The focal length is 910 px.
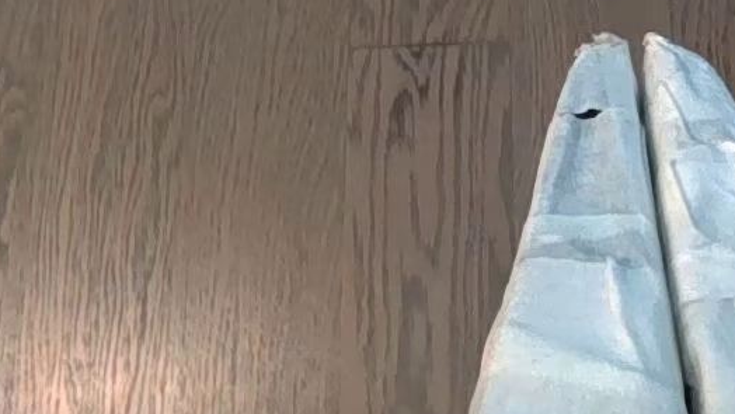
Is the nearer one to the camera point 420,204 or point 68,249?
point 420,204

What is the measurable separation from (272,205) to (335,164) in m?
0.06

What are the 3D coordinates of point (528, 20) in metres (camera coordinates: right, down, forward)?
(0.130, -0.153, 0.732)

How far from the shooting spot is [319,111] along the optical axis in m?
0.75

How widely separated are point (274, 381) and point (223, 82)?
0.793 feet

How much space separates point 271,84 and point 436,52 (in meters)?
0.14

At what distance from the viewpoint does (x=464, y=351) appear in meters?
0.69

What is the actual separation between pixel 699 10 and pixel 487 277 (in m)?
0.28

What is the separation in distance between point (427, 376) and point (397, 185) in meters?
0.15

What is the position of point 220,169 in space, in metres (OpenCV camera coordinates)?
(-0.113, -0.032, 0.760)

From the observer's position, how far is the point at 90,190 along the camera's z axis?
0.78 metres

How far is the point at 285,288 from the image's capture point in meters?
0.73

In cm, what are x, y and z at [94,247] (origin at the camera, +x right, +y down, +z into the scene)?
(-20.6, 2.9, 76.8)

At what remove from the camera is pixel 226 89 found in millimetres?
772

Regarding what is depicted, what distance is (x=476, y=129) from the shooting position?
2.375ft

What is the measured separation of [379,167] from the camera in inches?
28.88

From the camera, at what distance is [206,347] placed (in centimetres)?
73.5

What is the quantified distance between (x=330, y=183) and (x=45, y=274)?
22.8cm

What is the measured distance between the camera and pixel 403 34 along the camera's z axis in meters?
0.75
